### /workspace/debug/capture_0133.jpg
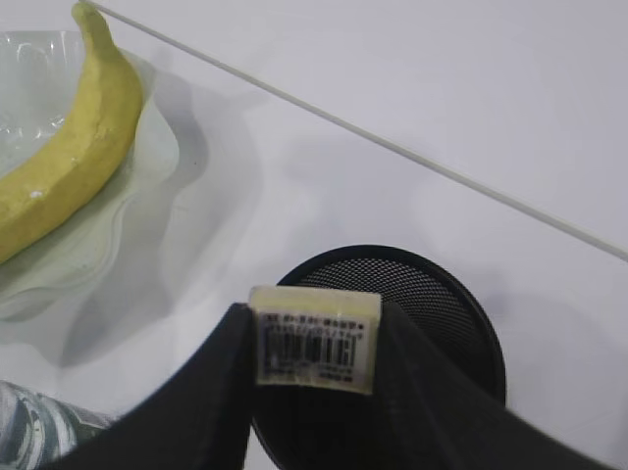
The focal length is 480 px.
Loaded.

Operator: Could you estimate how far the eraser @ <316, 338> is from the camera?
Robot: 11.1 cm.
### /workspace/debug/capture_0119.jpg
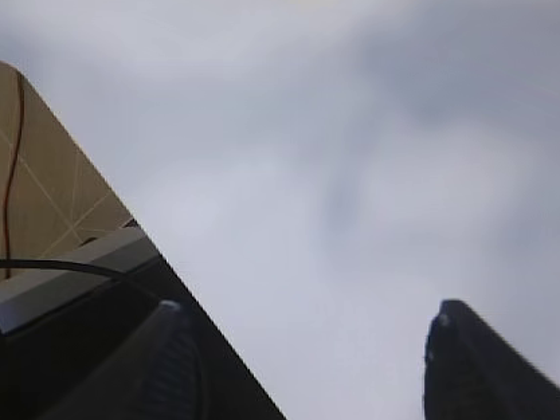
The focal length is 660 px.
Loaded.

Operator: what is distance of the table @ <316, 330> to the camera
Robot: 37.1 cm.
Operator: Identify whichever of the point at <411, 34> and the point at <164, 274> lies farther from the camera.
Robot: The point at <164, 274>.
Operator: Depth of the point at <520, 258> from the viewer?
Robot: 34.1 cm.
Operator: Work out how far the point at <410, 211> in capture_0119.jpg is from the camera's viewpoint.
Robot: 35.9 cm.
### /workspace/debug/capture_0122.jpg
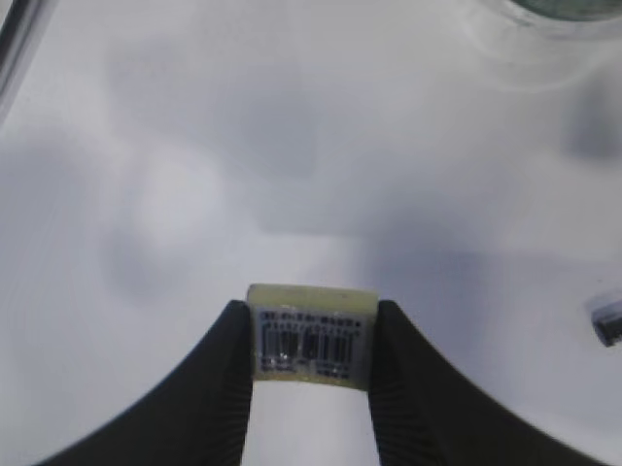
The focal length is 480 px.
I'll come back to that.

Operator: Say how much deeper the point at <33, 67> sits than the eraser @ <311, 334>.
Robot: 4.9 cm.
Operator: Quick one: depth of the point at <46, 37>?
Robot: 15.7 cm.
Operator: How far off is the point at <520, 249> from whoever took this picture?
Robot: 15.7 cm.
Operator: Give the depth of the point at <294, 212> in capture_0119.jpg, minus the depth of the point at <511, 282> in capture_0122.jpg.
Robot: 21.9 cm.
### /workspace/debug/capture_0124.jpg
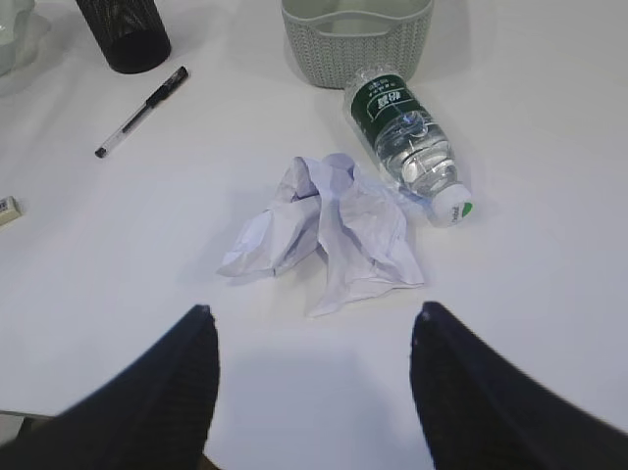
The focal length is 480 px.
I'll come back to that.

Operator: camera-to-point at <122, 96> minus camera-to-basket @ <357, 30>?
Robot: 10.5 cm.
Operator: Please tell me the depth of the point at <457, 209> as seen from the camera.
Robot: 38.4 cm.
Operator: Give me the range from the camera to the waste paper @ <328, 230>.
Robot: 36.6 cm.
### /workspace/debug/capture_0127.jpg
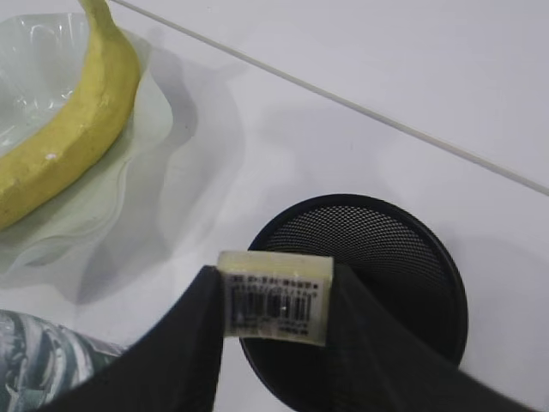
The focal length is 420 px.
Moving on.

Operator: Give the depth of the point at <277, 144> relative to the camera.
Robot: 31.5 cm.
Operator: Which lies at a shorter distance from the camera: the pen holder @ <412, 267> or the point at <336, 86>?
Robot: The pen holder @ <412, 267>.
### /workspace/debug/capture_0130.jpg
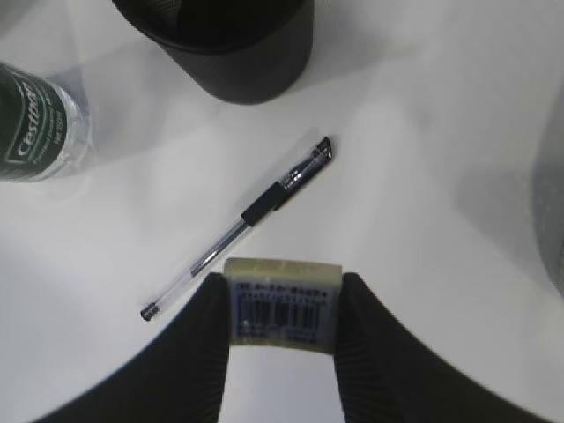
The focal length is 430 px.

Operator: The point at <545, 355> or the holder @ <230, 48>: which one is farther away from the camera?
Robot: The point at <545, 355>.
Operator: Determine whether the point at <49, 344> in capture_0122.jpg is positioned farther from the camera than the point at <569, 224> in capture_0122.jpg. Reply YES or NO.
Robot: YES.
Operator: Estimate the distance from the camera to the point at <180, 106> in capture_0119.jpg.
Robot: 40.2 cm.
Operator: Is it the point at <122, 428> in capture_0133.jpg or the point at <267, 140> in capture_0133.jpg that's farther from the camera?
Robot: The point at <267, 140> in capture_0133.jpg.
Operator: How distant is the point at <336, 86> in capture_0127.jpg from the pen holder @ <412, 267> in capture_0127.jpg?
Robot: 18.8 cm.
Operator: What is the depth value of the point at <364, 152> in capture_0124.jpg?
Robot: 47.5 cm.
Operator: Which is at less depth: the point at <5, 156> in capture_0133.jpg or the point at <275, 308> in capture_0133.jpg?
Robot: The point at <275, 308> in capture_0133.jpg.
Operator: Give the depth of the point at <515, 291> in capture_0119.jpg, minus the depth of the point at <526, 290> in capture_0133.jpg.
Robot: 7.4 cm.
